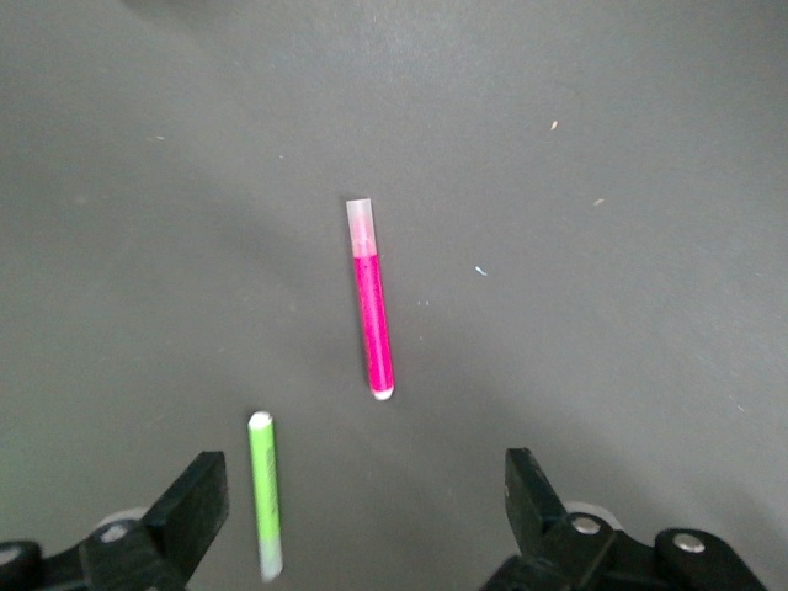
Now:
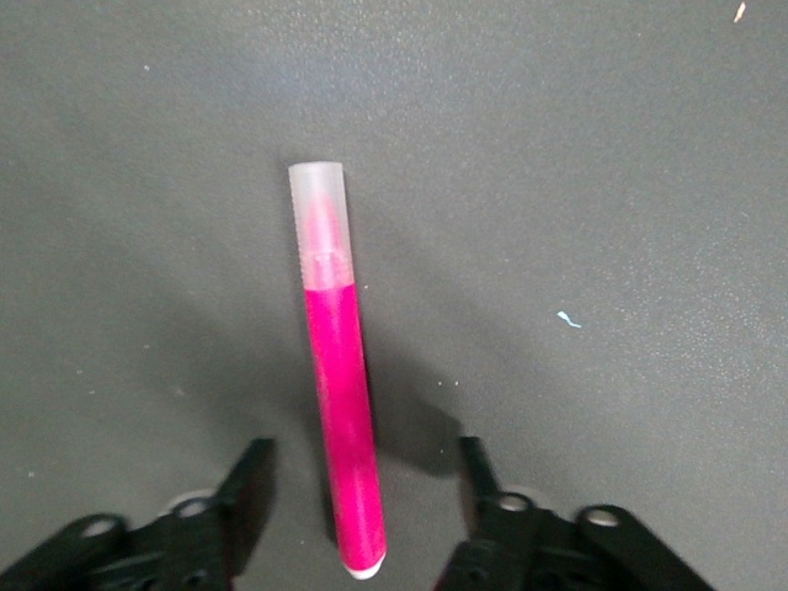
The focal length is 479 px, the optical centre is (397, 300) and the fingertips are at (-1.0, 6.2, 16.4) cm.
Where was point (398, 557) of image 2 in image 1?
[400, 394]
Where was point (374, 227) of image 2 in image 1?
[386, 226]
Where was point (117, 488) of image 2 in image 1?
[264, 359]
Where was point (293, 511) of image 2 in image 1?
[347, 369]
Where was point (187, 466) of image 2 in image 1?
[297, 346]
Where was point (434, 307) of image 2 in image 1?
[415, 265]
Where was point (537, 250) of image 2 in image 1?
[465, 238]
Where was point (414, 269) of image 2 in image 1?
[405, 247]
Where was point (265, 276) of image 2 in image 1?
[334, 250]
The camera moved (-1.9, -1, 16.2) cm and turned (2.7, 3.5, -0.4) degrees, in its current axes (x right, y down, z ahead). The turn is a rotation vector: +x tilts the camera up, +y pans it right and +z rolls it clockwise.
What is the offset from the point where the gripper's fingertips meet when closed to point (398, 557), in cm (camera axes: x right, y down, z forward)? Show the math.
In image 1: (400, 394)
Lens distortion: small
Without the rotation = (400, 394) rotated by (-2.7, -3.5, 0.4) degrees = (370, 418)
Disparity in y = 418 - 557 = -139 px
Pixels from centre = 418 - 300 = 118 px
Depth = (focal length * move down - pixels from centre * move ahead) / disparity = (479 * (-1) - 118 * 16.2) / (-139) = (-479 - 1911.6) / (-139) = -2390.6 / (-139) = 17.2 cm
Right of the camera = (x - centre x) * depth / focal length = (398 - 397) * 17.2 / 479 = 0.0 cm
Down from the camera = (y - centre y) * depth / focal length = (557 - 300) * 17.2 / 479 = 9.2 cm
From the fingertips = (right, down, depth) - fingertips = (0.0, 9.2, 17.2) - (-1.0, 6.2, 16.4) = (1.0, 3.0, 0.8) cm
Would closing now pinch that exact spot? no
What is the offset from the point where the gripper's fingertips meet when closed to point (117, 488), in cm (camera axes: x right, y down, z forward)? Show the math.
In image 1: (264, 359)
Lens distortion: small
Without the rotation = (264, 359) rotated by (-2.7, -3.5, 0.4) degrees = (230, 382)
Disparity in x = 230 - 117 = 113 px
Pixels from centre = 230 - 397 = -167 px
Depth = (focal length * move right - pixels from centre * move ahead) / disparity = (479 * (-1.9) - (-167) * 16.2) / 113 = (-910.1 - (-2705.4)) / 113 = 1795.3 / 113 = 15.9 cm
Right of the camera = (x - centre x) * depth / focal length = (117 - 397) * 15.9 / 479 = -9.3 cm
Down from the camera = (y - centre y) * depth / focal length = (488 - 300) * 15.9 / 479 = 6.2 cm
From the fingertips = (right, down, depth) - fingertips = (-9.3, 6.2, 15.9) - (-1.0, 6.2, 16.4) = (-8.3, 0.0, -0.5) cm
Would closing now pinch that exact spot? no
